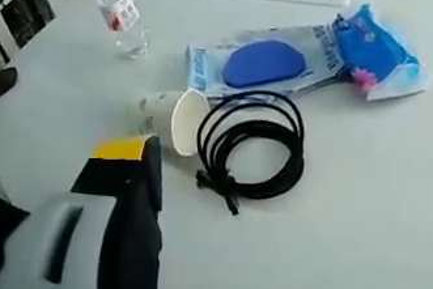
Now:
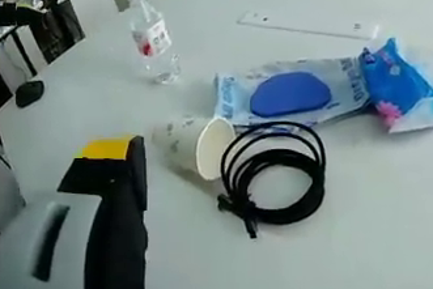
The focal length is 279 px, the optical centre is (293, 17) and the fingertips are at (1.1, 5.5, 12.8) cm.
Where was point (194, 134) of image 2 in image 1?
[168, 108]
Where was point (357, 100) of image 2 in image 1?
[332, 67]
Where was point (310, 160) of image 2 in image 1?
[288, 130]
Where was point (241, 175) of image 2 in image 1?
[218, 150]
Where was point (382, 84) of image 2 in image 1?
[357, 51]
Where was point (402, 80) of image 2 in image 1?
[377, 46]
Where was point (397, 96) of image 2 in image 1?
[372, 62]
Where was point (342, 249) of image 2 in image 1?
[325, 221]
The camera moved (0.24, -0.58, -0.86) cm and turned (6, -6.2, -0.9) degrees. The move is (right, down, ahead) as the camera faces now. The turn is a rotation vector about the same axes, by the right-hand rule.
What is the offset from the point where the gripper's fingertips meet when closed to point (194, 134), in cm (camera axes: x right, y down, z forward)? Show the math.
In image 1: (168, 108)
Lens distortion: too large to triangulate
Estimated depth ≈ 27.8 cm
Right of the camera ≈ -11.1 cm
Down from the camera ≈ 13.0 cm
Offset = (right, down, depth) - fingertips = (-11.1, 13.0, 27.8) - (1.1, 5.5, 12.8) = (-12.2, 7.5, 15.0) cm
Between the fingers? no
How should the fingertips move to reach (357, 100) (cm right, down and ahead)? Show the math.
In image 1: (332, 67)
Lens distortion: small
Without the rotation = (332, 67) rotated by (-6, 6.2, 0.9) degrees = (364, 100)
Parallax in x = 364 - 357 = 7 px, too small to triangulate
Estimated depth ≈ 36.1 cm
Right of the camera ≈ 8.7 cm
Down from the camera ≈ 11.2 cm
Offset = (right, down, depth) - fingertips = (8.7, 11.2, 36.1) - (1.1, 5.5, 12.8) = (7.6, 5.7, 23.3) cm
Between the fingers? no
